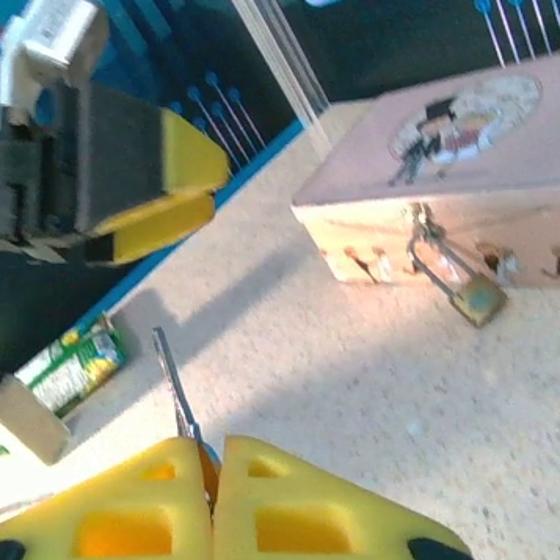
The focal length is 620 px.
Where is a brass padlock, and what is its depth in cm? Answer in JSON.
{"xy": [479, 300], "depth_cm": 41.7}
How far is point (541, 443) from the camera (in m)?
0.329
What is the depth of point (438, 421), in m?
0.377
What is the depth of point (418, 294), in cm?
47.9
